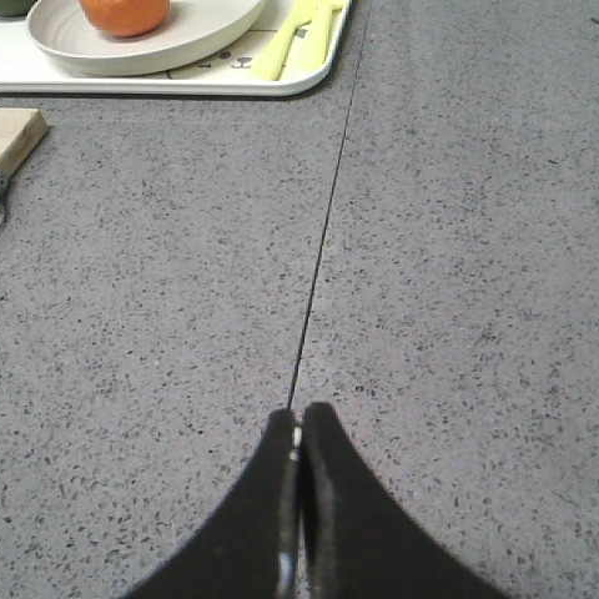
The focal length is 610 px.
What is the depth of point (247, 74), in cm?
45.3
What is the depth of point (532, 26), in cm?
46.8
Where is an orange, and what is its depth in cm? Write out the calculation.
Position in the image: (129, 24)
Endpoints: (87, 18), (164, 18)
Span in the image = 164 - 87 = 77 px
True span ≈ 5.9 cm
Depth = focal length · true span / span in the image = 610 · 5.9 / 77 = 46.7 cm
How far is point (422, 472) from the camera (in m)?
0.244
